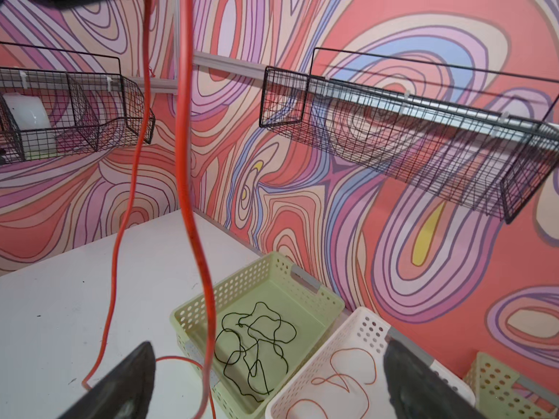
Distance the end effector must still advance to draw even with the white basket near x=314, y=402? In inches, please. Tell me briefly. About 7.0 inches along the axis.
Is the white basket near x=314, y=402 on the left or right of the gripper as seen in the photo? Tell me briefly. Going by the photo, right.
vertical distance from gripper axis to the white basket near x=314, y=402 (tool frame)? In inches, please. Tell me briefly. About 14.7 inches down.
